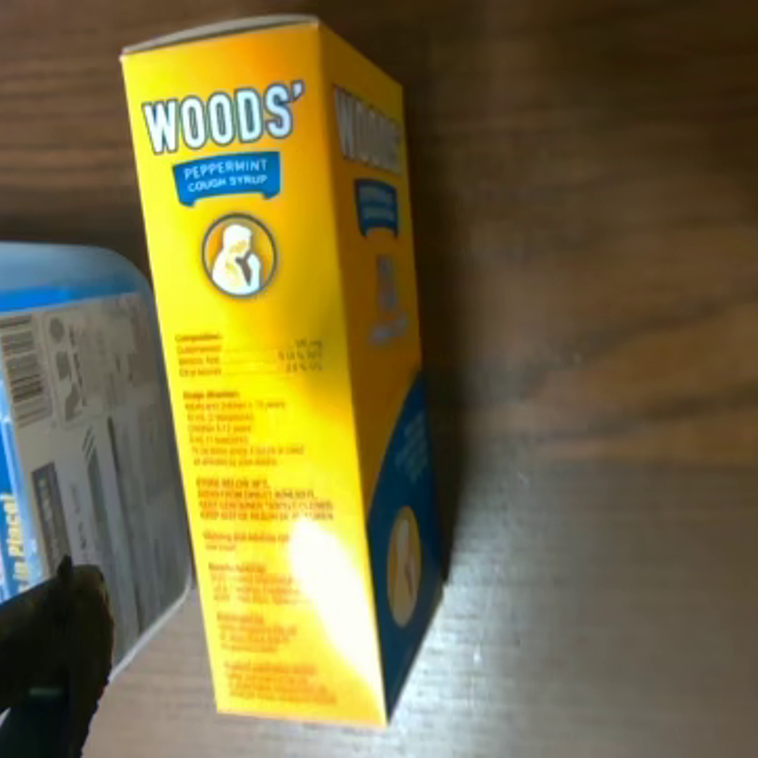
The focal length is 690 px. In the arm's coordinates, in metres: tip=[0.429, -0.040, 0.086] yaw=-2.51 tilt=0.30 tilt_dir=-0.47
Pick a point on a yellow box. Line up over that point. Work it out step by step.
Yellow box: at (268, 127)
Where the gripper would land: (497, 446)
Offset right in the picture ≈ -0.039 m
Offset up in the picture ≈ 0.075 m
Picture right, in the arm's axes = (cos(yaw), sin(yaw)) = (cos(-2.51), sin(-2.51)) = (-0.807, -0.590)
Picture up, in the arm's axes = (-sin(yaw), cos(yaw)) = (0.590, -0.807)
Move = offset right × picture right + offset up × picture up = -0.039 × (-0.807, -0.590) + 0.075 × (0.590, -0.807) = (0.076, -0.038) m
Goal = tip + move = (0.429, -0.040) + (0.076, -0.038) = (0.505, -0.078) m
Length of the move = √(0.076² + (-0.038)²) = 0.085 m
Lined up already (within 0.02 m)? 0.085 ≥ 0.02, so no
